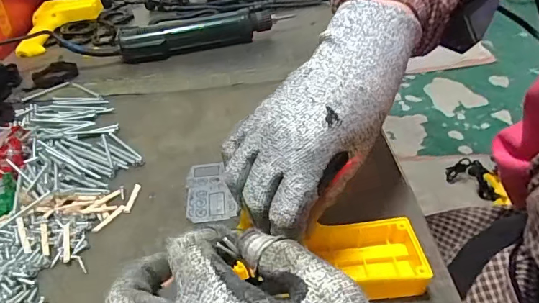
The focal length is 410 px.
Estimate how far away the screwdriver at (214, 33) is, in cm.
58.3
